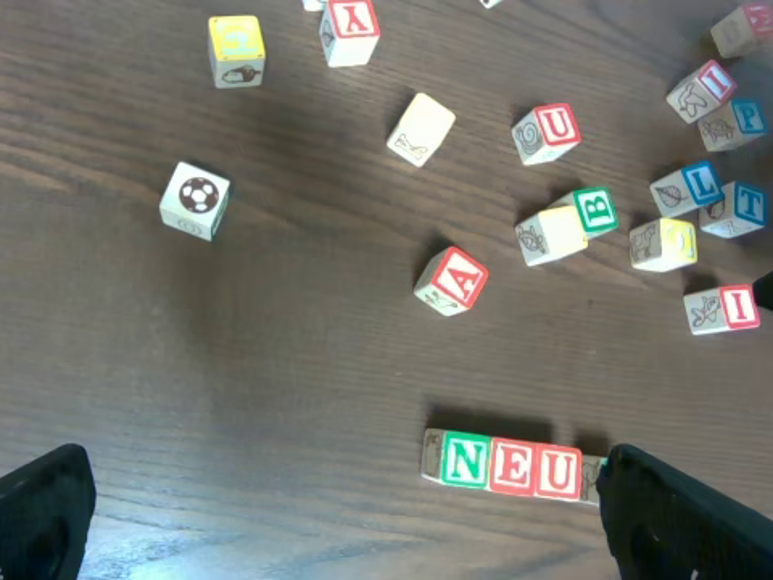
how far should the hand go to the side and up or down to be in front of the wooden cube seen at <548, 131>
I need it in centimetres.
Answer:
14.1 centimeters to the right, 1.4 centimeters up.
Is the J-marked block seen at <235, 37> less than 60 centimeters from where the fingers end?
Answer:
Yes.
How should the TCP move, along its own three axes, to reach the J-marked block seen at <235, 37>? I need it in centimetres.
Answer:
6.3 centimeters to the left, 7.1 centimeters up, 27.5 centimeters forward.
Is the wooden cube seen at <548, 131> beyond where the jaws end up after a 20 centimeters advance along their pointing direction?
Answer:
Yes.
